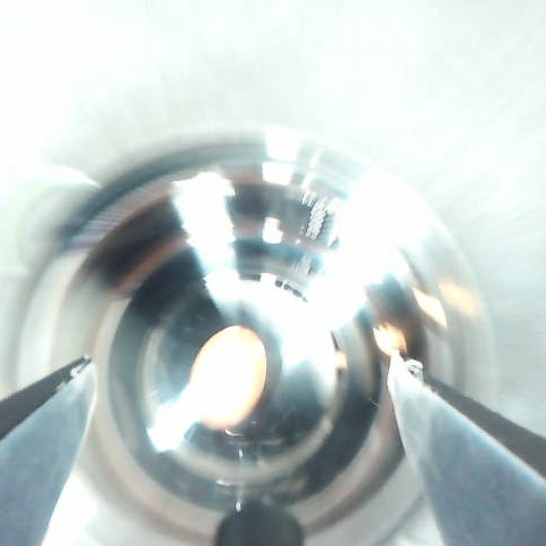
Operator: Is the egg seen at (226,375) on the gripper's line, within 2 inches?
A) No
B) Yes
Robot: A
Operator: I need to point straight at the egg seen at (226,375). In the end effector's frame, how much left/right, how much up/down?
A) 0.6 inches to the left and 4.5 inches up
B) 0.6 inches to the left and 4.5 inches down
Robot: B
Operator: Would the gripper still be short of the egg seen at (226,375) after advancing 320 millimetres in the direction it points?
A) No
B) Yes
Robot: A
